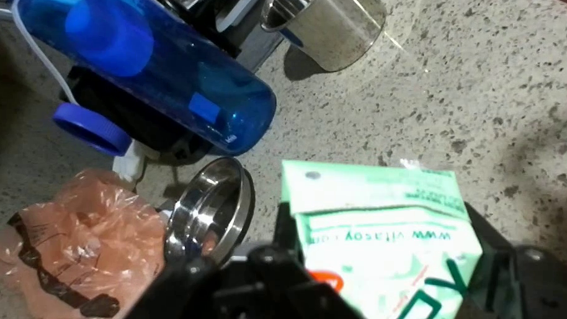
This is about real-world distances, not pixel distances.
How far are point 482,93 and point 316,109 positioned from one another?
6.43 inches

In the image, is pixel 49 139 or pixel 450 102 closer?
pixel 450 102

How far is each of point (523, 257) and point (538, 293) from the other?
0.084ft

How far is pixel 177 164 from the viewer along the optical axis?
63.4 centimetres

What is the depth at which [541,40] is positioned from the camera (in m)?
0.284

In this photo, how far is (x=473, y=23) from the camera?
0.333 m

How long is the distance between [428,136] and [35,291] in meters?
0.417

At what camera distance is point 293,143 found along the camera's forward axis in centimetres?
42.6

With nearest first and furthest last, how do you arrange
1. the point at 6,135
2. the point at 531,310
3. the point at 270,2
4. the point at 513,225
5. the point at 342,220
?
the point at 531,310 → the point at 342,220 → the point at 513,225 → the point at 270,2 → the point at 6,135

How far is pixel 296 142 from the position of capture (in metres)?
0.424

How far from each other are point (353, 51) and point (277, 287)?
337 mm

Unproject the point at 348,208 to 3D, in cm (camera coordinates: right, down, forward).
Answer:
(2.1, 1.6, 14.7)

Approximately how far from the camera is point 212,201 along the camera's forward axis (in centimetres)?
48.6

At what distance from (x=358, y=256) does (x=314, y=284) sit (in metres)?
0.039

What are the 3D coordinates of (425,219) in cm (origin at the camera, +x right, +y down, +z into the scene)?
(4.6, 1.9, 14.6)

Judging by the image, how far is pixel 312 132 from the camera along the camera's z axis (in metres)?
0.412

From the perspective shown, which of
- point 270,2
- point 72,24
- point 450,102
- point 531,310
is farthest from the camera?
point 270,2

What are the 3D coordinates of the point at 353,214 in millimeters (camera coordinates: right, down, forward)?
(22, 18, 145)

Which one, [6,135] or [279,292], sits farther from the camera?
[6,135]

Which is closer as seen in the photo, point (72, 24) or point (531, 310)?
point (531, 310)

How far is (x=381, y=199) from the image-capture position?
0.496 feet

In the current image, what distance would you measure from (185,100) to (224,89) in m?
0.040

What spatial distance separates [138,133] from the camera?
533 millimetres
